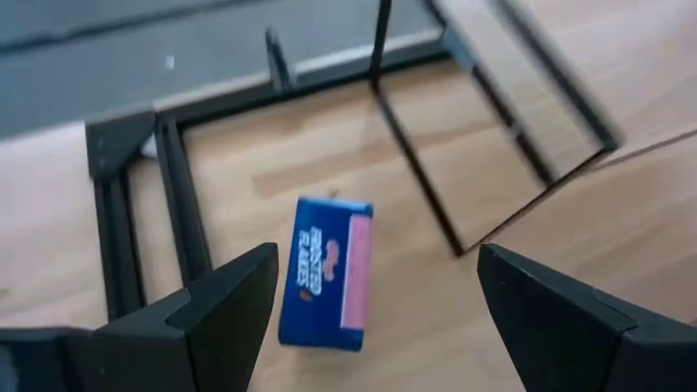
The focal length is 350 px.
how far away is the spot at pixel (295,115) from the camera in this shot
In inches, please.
13.9 inches.
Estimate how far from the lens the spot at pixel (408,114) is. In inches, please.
14.2 inches.
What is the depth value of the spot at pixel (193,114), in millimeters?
335 millimeters.
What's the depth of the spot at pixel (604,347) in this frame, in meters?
0.060 meters.
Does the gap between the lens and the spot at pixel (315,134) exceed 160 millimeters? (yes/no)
Yes.
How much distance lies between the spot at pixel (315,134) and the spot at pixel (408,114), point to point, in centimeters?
9.8 centimeters.
